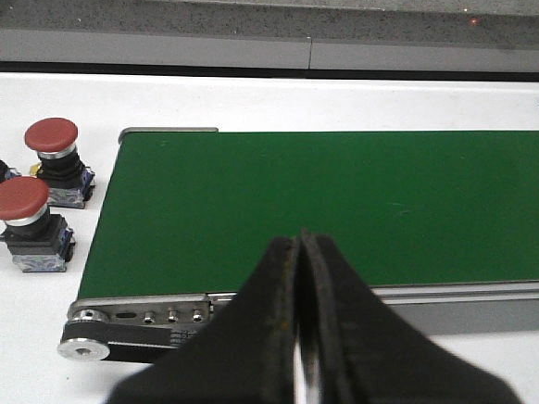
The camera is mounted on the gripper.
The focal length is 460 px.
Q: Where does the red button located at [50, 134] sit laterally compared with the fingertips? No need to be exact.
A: 188 millimetres to the left
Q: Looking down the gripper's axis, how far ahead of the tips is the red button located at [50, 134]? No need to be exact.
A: 249 millimetres
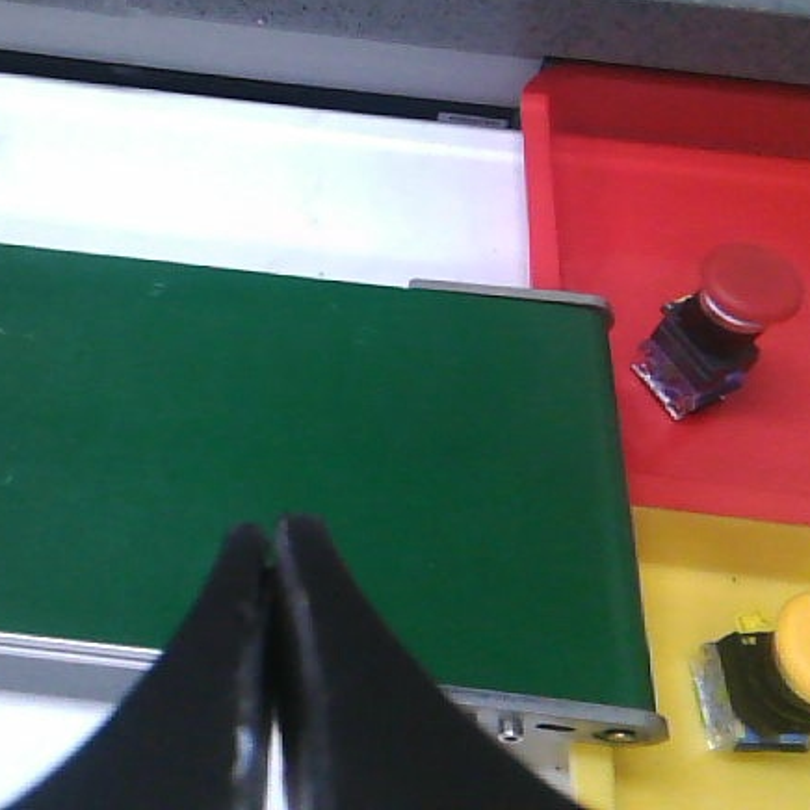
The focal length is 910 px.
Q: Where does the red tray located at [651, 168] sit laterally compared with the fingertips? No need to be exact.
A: 201 millimetres to the right
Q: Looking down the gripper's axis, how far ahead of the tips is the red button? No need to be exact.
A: 225 millimetres
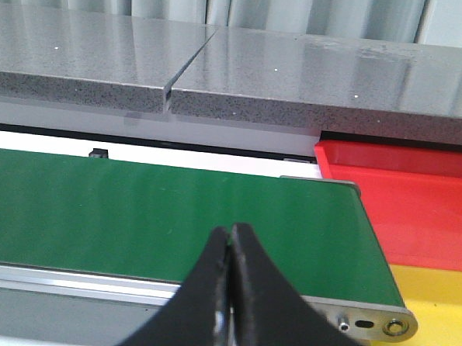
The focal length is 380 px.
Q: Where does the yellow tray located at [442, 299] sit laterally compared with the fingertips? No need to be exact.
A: 179 millimetres to the right
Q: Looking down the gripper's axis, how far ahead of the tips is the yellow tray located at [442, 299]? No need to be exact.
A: 159 millimetres
